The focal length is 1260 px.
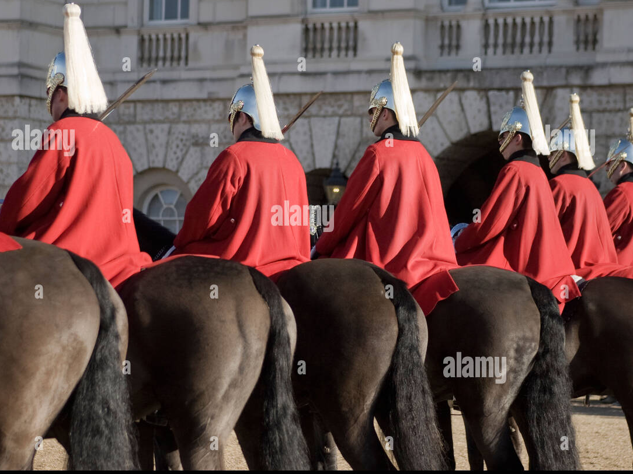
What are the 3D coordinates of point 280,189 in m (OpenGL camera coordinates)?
(-0.19, 0.25, -6.62)

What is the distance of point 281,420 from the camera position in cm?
540

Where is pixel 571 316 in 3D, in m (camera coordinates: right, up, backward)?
(1.45, -0.45, -7.15)

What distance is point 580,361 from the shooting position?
710 centimetres

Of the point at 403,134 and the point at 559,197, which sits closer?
the point at 403,134

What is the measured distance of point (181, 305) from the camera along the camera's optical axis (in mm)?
5231

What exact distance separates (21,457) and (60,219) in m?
1.53

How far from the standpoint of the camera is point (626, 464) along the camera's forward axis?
377 inches

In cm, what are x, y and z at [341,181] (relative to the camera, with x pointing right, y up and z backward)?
(30, 67, -1496)

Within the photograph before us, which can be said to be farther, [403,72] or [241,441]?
[403,72]

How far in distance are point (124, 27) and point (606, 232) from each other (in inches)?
410

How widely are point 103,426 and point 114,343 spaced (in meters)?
0.31

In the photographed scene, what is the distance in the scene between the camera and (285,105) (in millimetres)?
16397

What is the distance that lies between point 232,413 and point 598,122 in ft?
35.3

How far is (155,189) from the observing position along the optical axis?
17.7 metres

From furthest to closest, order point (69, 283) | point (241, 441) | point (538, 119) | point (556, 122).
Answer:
point (556, 122)
point (538, 119)
point (241, 441)
point (69, 283)

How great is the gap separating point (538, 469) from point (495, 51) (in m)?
10.2

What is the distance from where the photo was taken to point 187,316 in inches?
205

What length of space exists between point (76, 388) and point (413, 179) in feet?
9.45

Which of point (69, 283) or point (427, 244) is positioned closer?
point (69, 283)

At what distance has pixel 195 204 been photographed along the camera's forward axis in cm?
646

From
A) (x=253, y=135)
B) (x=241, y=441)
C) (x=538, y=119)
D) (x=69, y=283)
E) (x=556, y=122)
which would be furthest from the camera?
(x=556, y=122)

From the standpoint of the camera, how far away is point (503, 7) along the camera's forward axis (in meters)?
16.0
